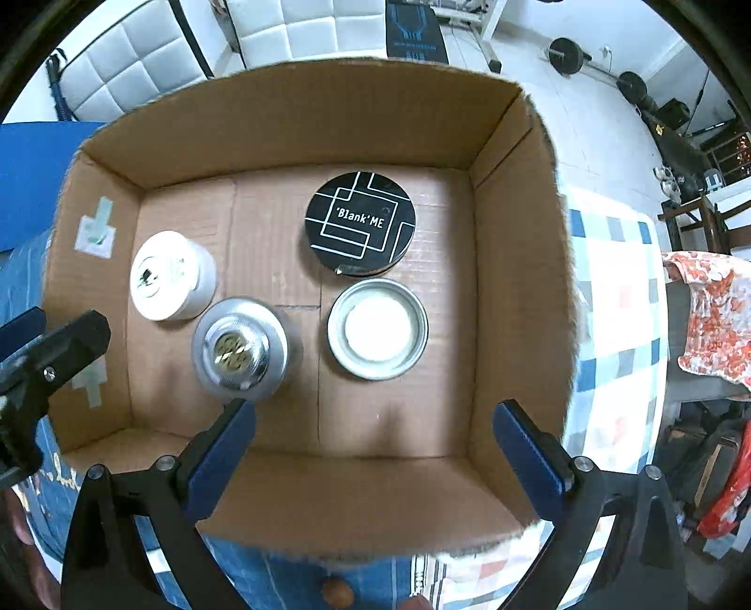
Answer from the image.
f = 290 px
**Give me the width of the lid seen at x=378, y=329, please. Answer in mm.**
My estimate is 64 mm.

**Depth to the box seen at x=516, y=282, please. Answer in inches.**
I'd say 6.3 in.

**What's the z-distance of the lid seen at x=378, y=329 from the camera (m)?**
It's roughly 0.182 m from the lens.

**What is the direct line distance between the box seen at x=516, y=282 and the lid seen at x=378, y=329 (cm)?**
Just about 9.1 cm.

